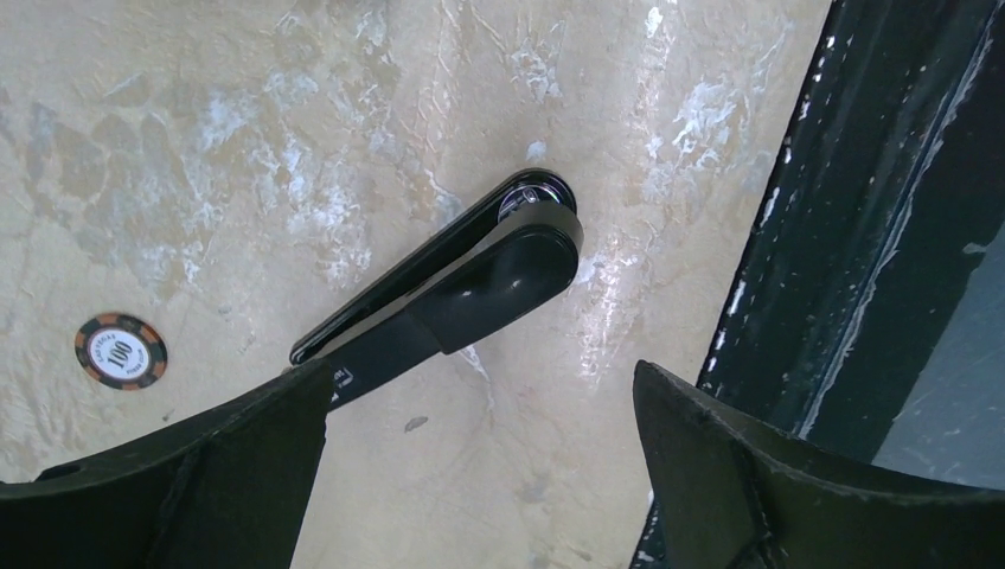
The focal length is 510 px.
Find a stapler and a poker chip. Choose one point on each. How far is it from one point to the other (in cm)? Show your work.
Stapler: pixel (497, 263), depth ~ 16.9 cm
Poker chip: pixel (120, 346), depth ~ 23.9 cm
Difference across the image ~ 18.4 cm
Depth difference = 23.9 - 16.9 = 7.0 cm
Total distance = sqrt(difference across the image**2 + depth difference**2) = sqrt(18.4**2 + 7.0**2) = 19.7 cm
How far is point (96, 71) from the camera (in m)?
0.201
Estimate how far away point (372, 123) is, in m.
0.214
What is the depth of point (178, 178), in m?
0.217
